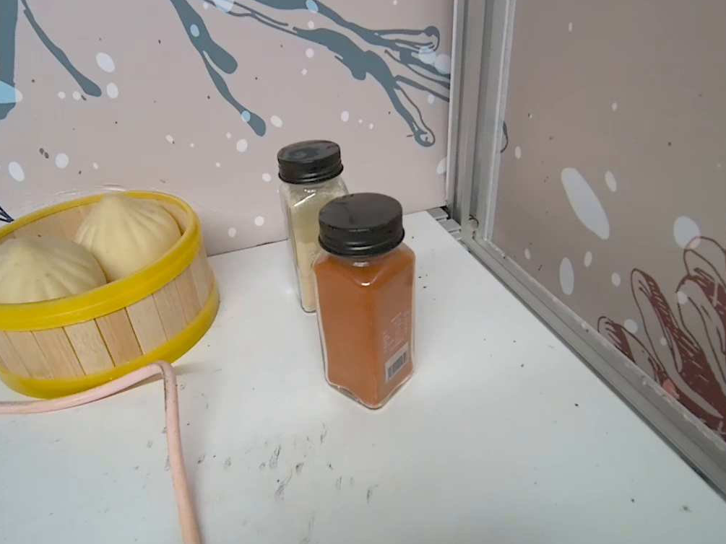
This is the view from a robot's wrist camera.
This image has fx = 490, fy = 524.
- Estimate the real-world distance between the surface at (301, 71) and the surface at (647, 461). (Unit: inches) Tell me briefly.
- Around 15.9 inches.
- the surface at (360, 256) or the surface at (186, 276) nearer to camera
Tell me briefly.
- That's the surface at (360, 256).
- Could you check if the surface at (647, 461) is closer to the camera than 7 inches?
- no
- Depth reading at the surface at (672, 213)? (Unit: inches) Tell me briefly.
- Its depth is about 12.9 inches.
